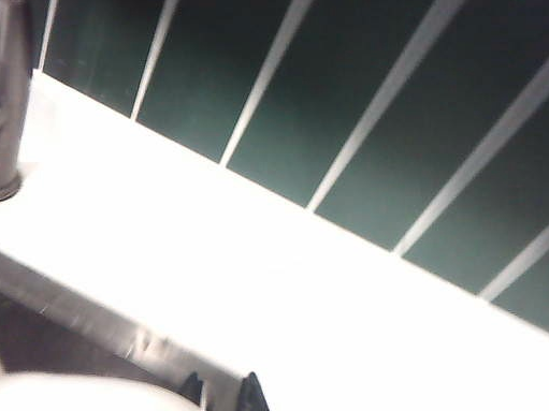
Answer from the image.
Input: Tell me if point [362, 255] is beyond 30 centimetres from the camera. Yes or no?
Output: yes
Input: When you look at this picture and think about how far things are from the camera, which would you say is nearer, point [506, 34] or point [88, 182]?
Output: point [506, 34]
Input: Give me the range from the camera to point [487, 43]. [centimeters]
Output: 29.0 centimetres
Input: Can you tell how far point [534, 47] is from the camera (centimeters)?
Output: 28.5 centimetres
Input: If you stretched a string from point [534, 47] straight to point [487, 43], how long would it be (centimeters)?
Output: 2.6 centimetres
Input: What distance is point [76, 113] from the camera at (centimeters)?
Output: 36.9 centimetres
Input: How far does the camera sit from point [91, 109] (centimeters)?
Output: 37.2 centimetres
